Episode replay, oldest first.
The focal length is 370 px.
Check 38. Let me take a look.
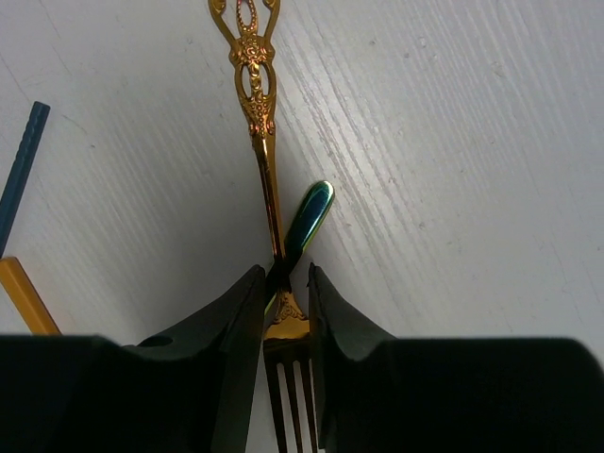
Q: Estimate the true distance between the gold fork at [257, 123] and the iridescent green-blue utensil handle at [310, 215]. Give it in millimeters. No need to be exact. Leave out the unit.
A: 41
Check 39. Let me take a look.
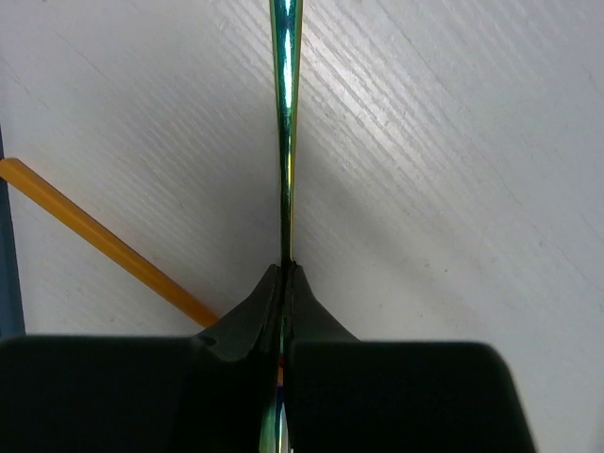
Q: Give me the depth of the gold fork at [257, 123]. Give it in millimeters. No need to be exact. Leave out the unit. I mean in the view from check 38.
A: 142
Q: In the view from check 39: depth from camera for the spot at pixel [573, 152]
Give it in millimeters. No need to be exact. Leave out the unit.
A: 141
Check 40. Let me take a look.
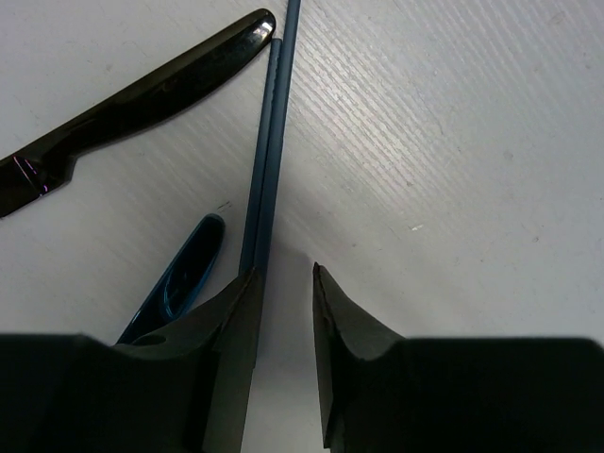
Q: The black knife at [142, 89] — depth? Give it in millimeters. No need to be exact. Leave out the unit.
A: 140
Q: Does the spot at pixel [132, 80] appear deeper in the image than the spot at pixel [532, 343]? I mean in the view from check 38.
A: Yes.
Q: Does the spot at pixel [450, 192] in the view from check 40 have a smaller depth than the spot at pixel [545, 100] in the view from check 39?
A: No.
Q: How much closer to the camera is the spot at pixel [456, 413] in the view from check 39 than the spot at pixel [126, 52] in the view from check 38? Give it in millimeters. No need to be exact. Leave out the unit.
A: 105
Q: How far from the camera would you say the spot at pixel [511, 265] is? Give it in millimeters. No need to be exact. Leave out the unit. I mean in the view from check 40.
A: 167
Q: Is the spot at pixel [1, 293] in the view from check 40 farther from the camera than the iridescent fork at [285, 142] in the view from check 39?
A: Yes.
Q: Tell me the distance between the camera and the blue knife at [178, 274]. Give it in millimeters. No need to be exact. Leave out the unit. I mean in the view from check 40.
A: 158
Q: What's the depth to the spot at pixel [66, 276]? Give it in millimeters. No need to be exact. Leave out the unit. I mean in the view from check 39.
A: 148
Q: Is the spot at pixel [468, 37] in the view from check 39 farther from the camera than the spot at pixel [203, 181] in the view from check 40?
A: No.
